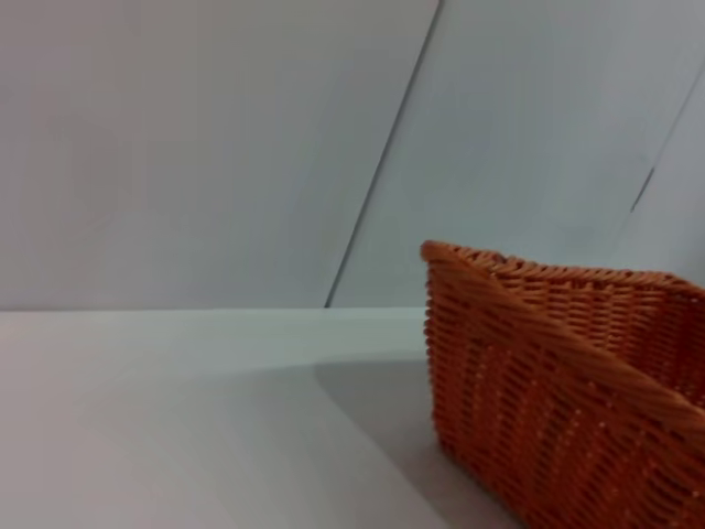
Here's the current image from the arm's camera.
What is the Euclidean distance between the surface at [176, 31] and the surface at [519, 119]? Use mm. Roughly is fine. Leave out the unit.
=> 272
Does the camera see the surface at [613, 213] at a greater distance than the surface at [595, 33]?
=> Yes.
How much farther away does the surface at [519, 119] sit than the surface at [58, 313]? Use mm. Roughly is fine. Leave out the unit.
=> 117
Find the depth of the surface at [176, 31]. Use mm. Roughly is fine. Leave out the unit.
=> 348
